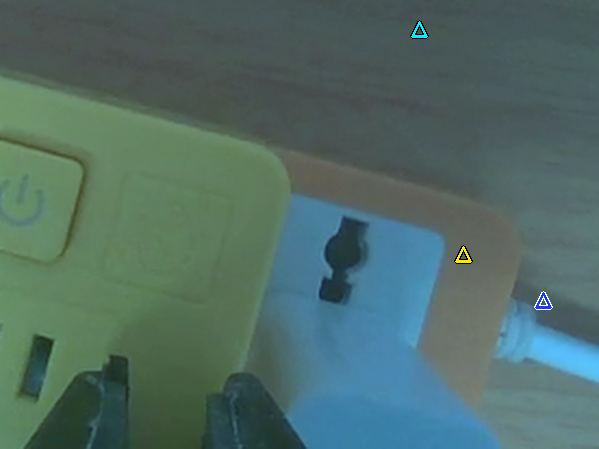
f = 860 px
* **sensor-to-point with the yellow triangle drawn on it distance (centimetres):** 16.3
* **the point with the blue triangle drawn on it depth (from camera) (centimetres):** 19.7
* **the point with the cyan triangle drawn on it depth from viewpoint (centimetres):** 18.6
